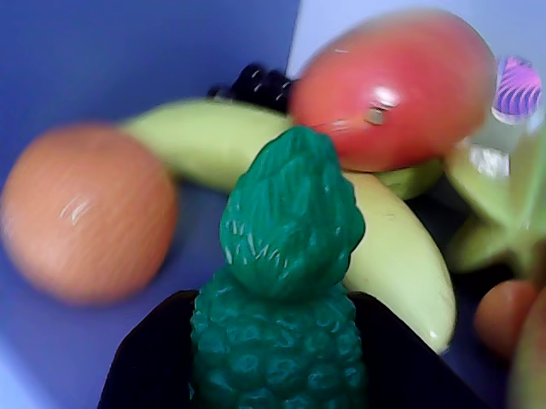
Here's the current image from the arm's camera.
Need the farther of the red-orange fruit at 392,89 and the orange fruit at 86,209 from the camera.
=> red-orange fruit
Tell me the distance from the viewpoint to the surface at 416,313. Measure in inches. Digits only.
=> 6.3
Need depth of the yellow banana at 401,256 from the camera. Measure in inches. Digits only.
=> 6.7
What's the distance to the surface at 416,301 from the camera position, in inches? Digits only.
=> 6.3
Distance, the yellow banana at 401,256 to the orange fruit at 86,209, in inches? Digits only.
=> 3.6
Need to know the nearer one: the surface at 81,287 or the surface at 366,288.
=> surface at 81,287
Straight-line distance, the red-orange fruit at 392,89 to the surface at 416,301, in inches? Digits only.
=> 2.5
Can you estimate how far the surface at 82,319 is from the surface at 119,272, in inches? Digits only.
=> 0.8
